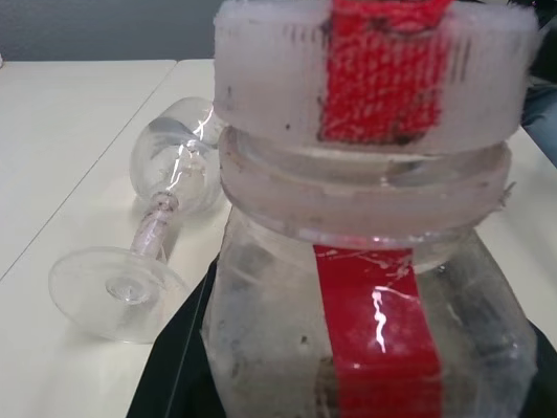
<question>Which of the spot at 99,181 and the spot at 114,391 is at the greater distance from the camera?</question>
<answer>The spot at 99,181</answer>
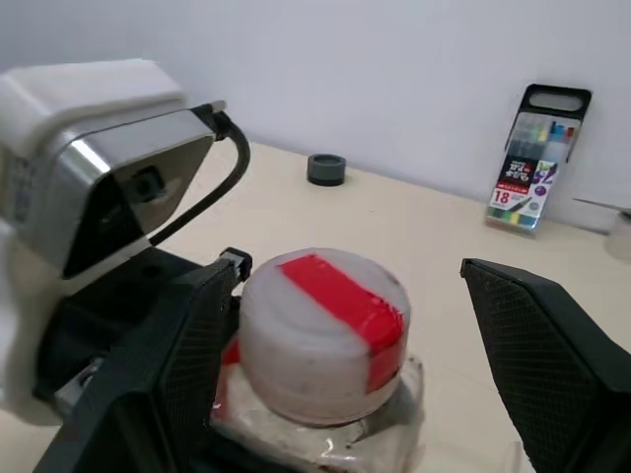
<question>Which of the spot at 43,350 and the spot at 513,193 is at the greater distance from the camera?</question>
<answer>The spot at 513,193</answer>
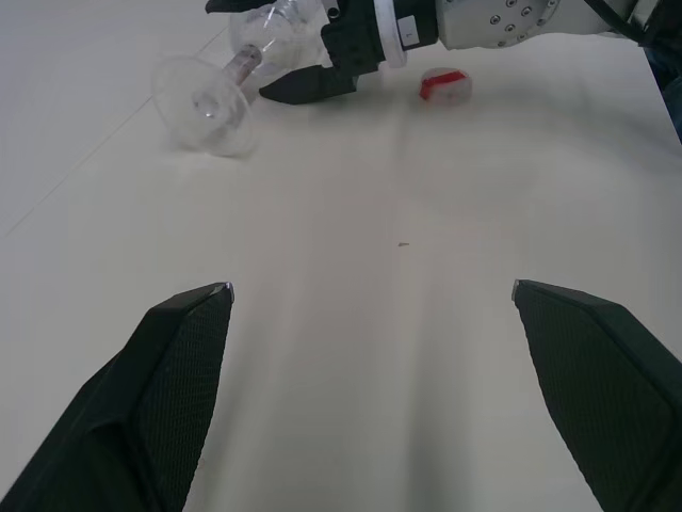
<question>Which of the spot at 285,435 and the spot at 346,131 is at the greater distance from the camera?</question>
<answer>The spot at 346,131</answer>
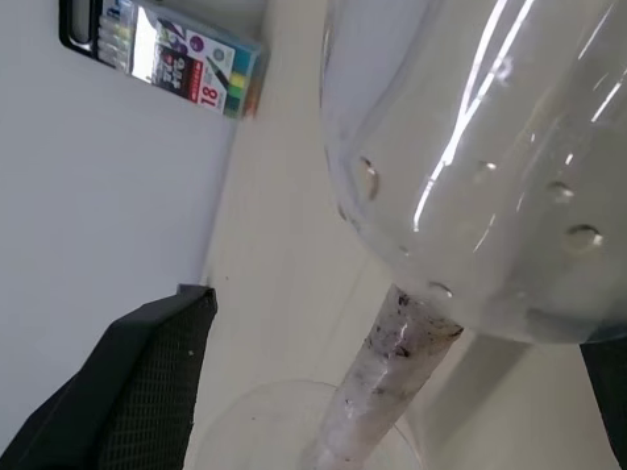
<question>Which of the spot at 329,408 and the spot at 265,37 is at the greater distance from the camera?</question>
<answer>The spot at 265,37</answer>
